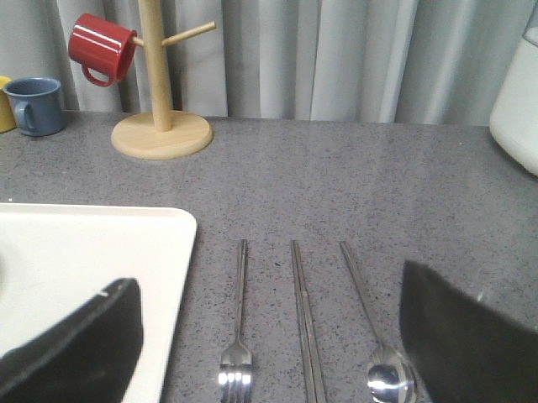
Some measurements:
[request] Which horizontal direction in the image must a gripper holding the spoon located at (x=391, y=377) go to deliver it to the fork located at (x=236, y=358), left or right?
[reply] left
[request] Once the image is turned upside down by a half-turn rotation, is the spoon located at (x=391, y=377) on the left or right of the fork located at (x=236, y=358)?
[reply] left
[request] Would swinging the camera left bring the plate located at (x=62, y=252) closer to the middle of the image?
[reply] yes
